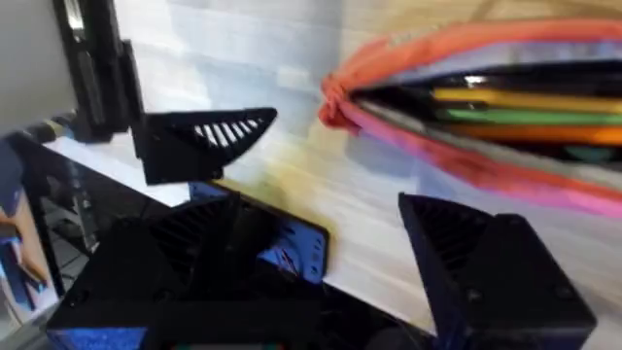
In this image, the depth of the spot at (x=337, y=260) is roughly thirty-eight centimetres.
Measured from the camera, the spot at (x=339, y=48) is thirty centimetres away.
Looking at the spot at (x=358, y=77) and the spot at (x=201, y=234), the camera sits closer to the spot at (x=201, y=234).
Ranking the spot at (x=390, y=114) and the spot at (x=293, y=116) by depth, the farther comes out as the spot at (x=293, y=116).
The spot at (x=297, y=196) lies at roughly thirty-eight centimetres from the camera.
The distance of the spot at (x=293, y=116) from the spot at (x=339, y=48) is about eight centimetres.
